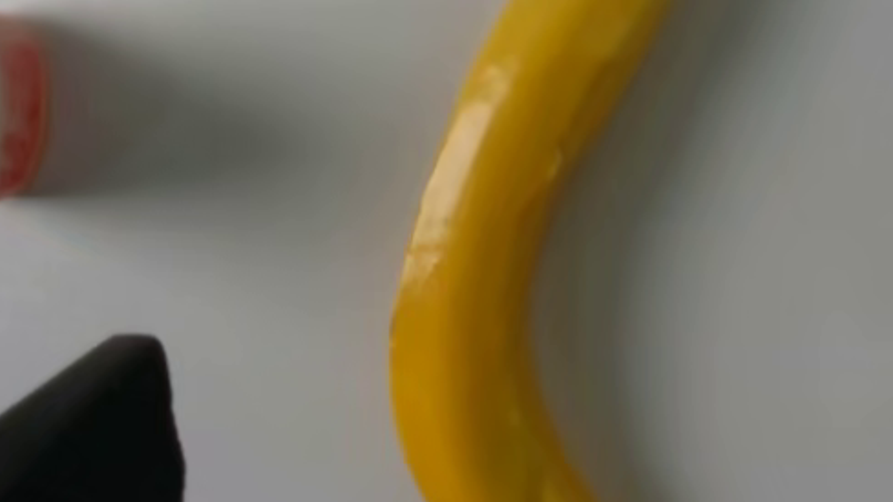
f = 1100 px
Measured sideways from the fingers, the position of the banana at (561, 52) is 0.4 centimetres to the left.
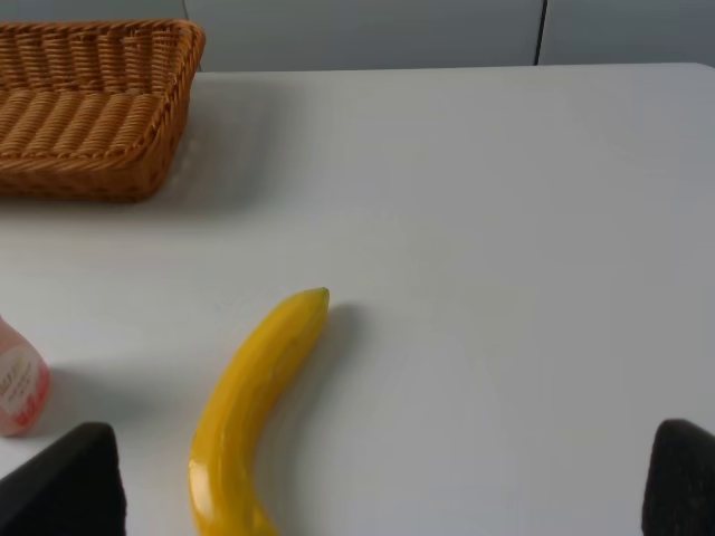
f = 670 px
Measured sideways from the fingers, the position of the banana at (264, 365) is 5.7 centimetres to the left.
